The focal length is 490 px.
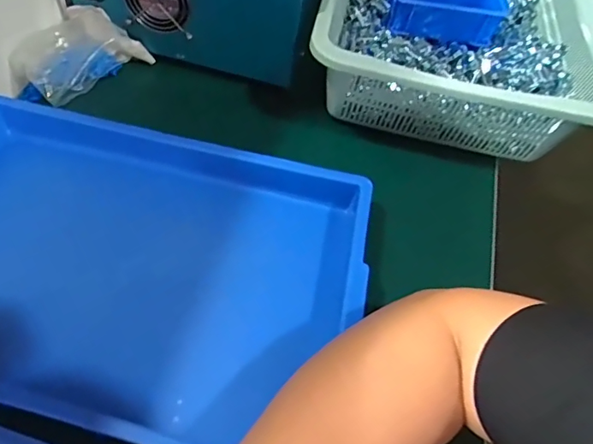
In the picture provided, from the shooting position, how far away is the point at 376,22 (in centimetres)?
69.2

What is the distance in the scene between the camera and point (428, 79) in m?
0.487

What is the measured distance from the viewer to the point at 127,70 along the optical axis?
62.4 centimetres

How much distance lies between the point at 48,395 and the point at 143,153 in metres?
0.254

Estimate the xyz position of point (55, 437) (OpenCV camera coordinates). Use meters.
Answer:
(-0.169, 0.150, 0.332)

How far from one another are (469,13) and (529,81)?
11.9 cm

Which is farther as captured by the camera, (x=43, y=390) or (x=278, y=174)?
(x=278, y=174)

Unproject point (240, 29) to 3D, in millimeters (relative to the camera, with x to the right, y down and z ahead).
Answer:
(-68, -230, 569)

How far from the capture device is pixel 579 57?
0.594 metres

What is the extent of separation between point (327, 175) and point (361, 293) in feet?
0.423

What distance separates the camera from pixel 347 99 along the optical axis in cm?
56.6

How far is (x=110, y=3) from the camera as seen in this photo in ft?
1.898

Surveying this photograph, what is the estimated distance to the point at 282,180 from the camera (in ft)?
1.634

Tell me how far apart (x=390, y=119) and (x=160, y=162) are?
27.0cm

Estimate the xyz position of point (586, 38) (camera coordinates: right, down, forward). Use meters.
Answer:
(0.334, -0.214, 0.599)

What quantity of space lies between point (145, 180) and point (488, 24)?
495mm

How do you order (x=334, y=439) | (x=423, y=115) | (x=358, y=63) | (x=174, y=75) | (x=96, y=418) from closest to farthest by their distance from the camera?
(x=334, y=439) < (x=96, y=418) < (x=358, y=63) < (x=423, y=115) < (x=174, y=75)

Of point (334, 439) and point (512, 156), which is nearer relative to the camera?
point (334, 439)

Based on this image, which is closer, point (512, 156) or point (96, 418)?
point (96, 418)

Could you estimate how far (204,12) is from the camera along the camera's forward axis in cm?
56.9

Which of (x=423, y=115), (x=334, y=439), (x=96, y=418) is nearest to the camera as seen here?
(x=334, y=439)

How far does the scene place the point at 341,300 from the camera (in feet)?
1.436

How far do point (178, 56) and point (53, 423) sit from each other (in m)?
0.463
